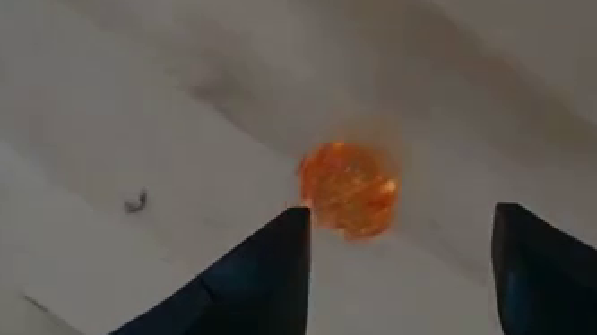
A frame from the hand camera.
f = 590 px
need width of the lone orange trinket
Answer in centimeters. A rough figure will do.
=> 2 cm
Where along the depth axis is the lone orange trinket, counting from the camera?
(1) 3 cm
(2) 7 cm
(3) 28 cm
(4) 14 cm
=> (4) 14 cm
